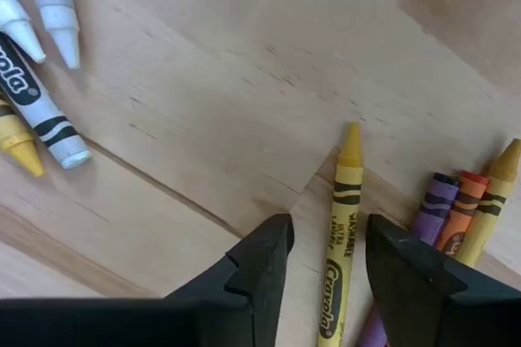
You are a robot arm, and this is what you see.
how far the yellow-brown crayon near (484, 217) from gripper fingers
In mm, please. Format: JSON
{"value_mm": 50}
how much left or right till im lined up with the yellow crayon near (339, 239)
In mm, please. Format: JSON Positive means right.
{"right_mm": 2}
